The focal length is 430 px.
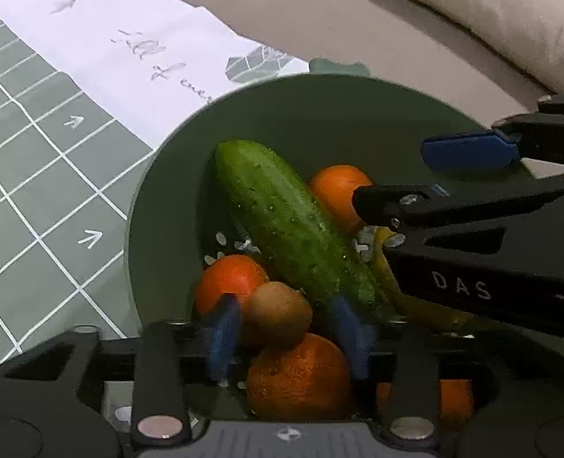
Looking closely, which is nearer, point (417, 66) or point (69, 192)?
point (69, 192)

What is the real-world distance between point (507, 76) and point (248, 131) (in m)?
0.314

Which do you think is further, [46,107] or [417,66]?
[417,66]

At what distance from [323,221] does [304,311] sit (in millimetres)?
45

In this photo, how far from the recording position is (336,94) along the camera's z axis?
0.218 m

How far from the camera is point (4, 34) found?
1.125 feet

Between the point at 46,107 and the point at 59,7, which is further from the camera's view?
the point at 59,7

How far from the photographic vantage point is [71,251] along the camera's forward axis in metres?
0.228

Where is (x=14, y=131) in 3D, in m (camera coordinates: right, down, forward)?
(-0.202, -0.070, 0.272)

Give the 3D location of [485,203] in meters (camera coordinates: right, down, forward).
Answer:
(0.060, -0.007, 0.116)

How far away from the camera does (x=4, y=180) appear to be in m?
0.249

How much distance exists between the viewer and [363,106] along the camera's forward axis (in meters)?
0.222

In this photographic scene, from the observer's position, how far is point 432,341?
9.4cm

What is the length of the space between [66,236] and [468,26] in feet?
1.343

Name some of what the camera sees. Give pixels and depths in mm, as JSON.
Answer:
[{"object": "kiwi", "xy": [280, 314], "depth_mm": 165}]

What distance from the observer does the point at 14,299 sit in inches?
8.16

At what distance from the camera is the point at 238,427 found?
64mm

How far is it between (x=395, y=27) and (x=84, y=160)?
321 millimetres
